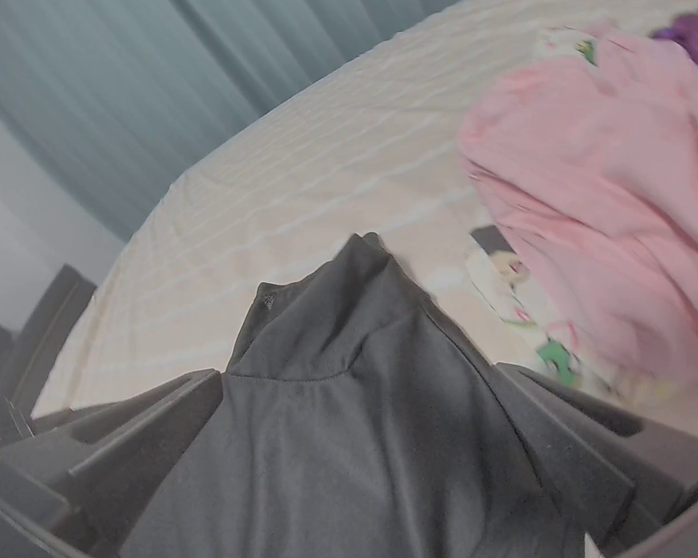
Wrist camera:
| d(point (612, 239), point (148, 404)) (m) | 0.176 |
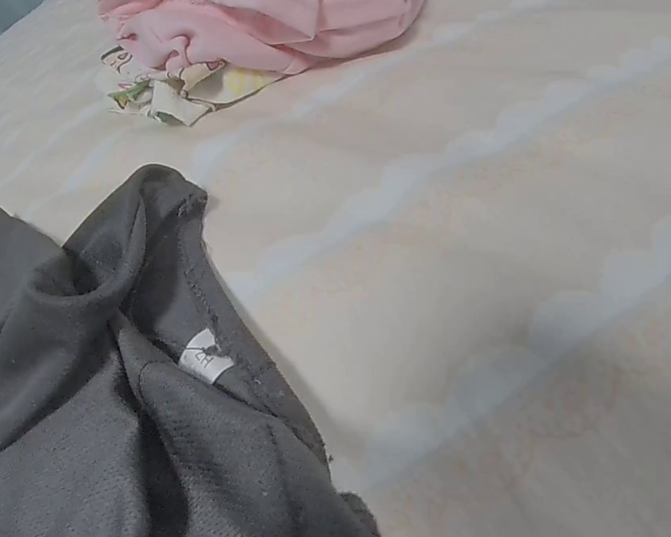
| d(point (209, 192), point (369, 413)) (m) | 0.119 |
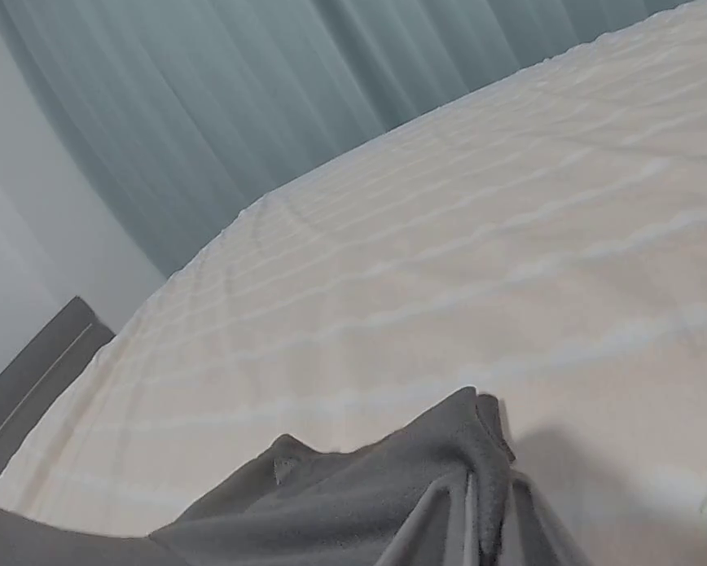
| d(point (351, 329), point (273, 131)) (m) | 1.445 |
